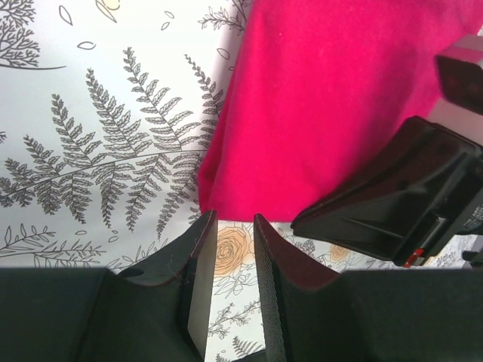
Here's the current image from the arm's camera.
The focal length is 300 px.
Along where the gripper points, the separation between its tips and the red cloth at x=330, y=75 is 3.9 in.
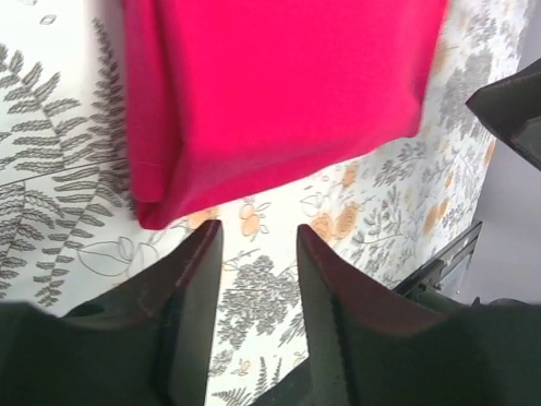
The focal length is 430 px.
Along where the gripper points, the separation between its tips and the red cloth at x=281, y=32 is 2.5 in.
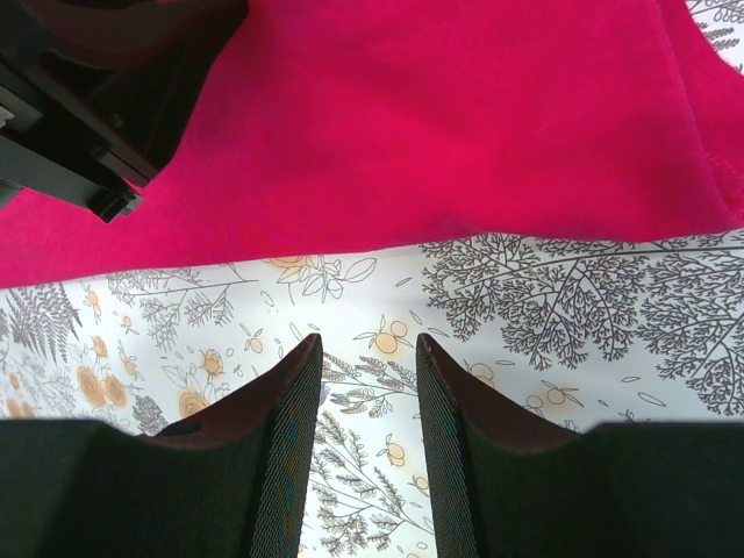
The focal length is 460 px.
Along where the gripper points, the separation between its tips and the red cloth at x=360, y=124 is 3.4 in.
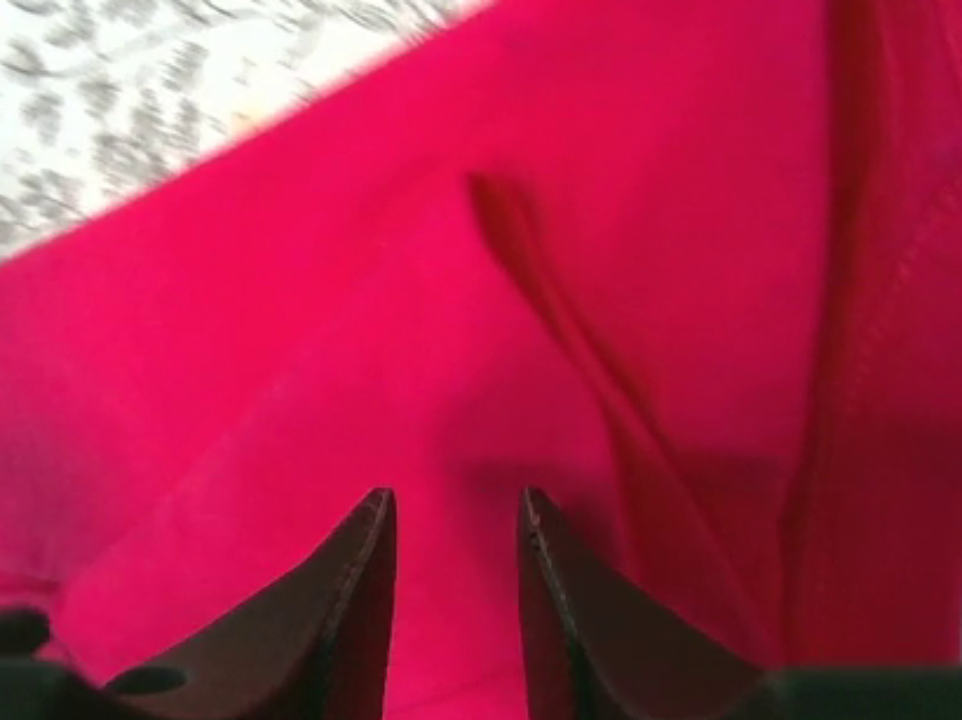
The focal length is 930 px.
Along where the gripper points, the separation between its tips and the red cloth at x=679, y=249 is 0.9 in.
